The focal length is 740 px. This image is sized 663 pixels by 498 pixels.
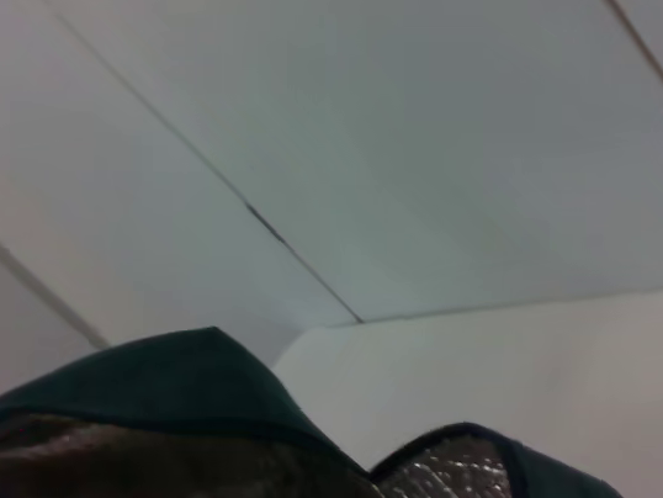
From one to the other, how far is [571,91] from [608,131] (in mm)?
28

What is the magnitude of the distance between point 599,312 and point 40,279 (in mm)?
1098

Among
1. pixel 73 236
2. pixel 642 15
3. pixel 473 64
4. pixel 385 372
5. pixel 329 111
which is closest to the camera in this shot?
pixel 642 15

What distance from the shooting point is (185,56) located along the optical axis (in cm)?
52.5

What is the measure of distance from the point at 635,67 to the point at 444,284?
251 millimetres

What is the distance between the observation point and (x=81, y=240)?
37.25 inches

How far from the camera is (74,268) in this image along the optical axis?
107.9 cm

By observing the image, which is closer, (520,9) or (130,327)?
(520,9)

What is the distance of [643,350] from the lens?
42.8 centimetres

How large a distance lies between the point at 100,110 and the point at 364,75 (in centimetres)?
30.8

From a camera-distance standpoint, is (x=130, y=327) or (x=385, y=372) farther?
(x=130, y=327)

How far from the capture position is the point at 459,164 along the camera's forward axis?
0.456 m

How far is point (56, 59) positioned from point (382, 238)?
31.8cm

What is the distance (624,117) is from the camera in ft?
1.212

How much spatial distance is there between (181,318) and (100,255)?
13.1 cm

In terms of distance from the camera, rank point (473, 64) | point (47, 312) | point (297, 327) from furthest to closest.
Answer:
point (47, 312), point (297, 327), point (473, 64)

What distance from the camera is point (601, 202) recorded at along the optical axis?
1.369 ft

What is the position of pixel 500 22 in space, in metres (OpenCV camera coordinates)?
(0.083, -0.111, 0.367)

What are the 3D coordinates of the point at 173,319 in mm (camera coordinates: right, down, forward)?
(-204, 91, 964)

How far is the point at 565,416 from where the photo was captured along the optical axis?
439 millimetres

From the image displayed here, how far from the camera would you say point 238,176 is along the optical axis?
61.2 centimetres

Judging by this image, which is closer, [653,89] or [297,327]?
[653,89]

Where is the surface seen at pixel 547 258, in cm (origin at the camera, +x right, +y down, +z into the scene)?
(13.8, 0.6, 47.6)
